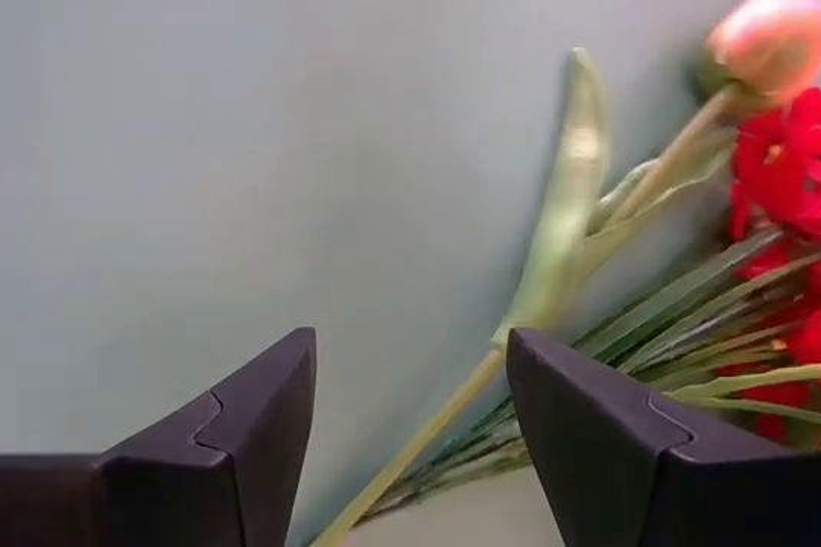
Query: To center the gripper on the pink bud at pixel x=783, y=38, go left or right?
Result: Right!
Query: How far ahead of the fingertips is the pink bud at pixel x=783, y=38, measured along the gripper's pointing direction?
Result: The pink bud at pixel x=783, y=38: 6.8 cm.
Query: Given the wrist camera frame, should the end effector be moved up or down to point directly at the pink bud at pixel x=783, y=38?
Result: Needs to go up.
